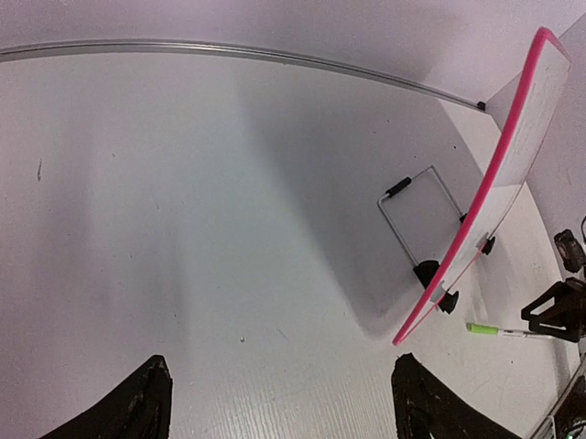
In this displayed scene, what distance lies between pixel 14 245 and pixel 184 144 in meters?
0.210

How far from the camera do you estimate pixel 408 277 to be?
1.177 ft

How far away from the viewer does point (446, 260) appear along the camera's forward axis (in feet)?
0.635

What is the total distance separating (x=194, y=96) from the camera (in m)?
0.359

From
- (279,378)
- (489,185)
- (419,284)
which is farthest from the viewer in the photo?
(419,284)

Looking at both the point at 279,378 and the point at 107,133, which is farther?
the point at 107,133

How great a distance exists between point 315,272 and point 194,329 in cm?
13.4

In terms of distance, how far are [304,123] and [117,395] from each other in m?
0.386

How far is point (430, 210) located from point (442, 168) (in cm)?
10.9

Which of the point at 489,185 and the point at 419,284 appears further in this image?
the point at 419,284

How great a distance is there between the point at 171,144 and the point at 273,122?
0.439 feet

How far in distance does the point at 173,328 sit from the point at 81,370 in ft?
0.304

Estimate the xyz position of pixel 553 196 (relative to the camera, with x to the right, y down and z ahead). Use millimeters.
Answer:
(675, -45, 582)

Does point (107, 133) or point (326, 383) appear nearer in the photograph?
point (326, 383)

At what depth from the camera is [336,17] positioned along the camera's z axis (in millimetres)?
436

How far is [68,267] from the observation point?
229 millimetres

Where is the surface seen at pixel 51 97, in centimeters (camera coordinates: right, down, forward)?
(-28.1, -14.0, 28.5)

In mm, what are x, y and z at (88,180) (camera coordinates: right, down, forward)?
(-196, -33, 268)

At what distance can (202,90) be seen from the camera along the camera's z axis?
0.368 m

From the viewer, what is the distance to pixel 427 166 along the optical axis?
469 millimetres

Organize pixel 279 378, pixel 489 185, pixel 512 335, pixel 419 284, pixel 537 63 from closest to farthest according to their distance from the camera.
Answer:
pixel 537 63, pixel 489 185, pixel 279 378, pixel 419 284, pixel 512 335

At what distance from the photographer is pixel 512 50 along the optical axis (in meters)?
0.547

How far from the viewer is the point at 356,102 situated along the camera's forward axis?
1.541 ft
